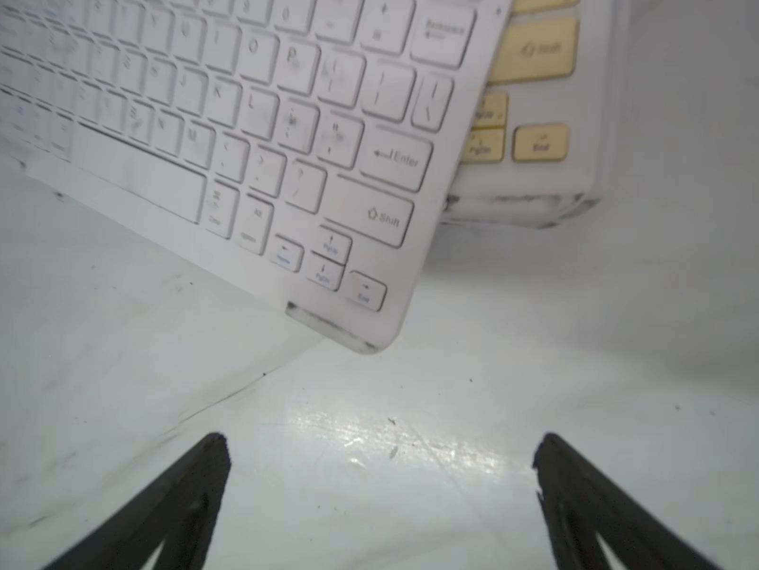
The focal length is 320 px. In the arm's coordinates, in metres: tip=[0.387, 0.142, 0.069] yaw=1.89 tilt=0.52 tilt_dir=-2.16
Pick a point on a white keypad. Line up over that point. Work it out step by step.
White keypad: pixel (230, 122)
Spot straight below the gripper: (422, 382)
Offset right in the picture ~ -0.065 m
Offset up in the picture ~ 0.103 m
Picture right, in the arm's axes = (cos(yaw), sin(yaw)) = (cos(1.89), sin(1.89)) = (-0.314, 0.949)
Picture up, in the arm's axes = (-sin(yaw), cos(yaw)) = (-0.949, -0.314)
Move = offset right * picture right + offset up * picture up = -0.065 * (-0.314, 0.949) + 0.103 * (-0.949, -0.314) = (-0.077, -0.094) m
Goal = tip + move = (0.387, 0.142) + (-0.077, -0.094) = (0.310, 0.048) m
Distance to move = sqrt((-0.077)**2 + (-0.094)**2) = 0.122 m
Lined up before moving (within 0.02 m)? 0.122 >= 0.02, so no
